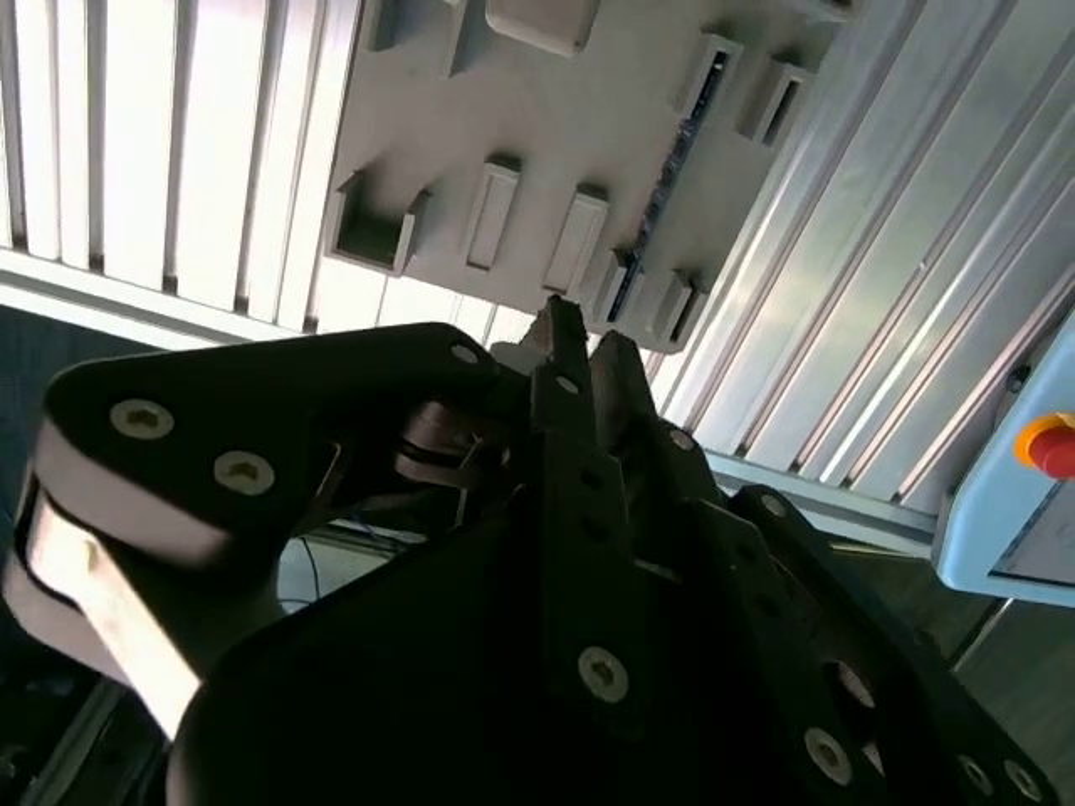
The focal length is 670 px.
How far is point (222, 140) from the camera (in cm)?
33.1
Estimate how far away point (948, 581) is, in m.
0.44
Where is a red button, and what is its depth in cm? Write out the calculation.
Pixel: (1054, 445)
Opposite edges: (1051, 427), (1051, 476)
Span in the image = 476 - 427 = 49 px
Real span: about 2.7 cm
Distance from the camera = focal length * real span / span in the image = 670 * 2.7 / 49 = 36.9 cm
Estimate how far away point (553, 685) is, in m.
0.06
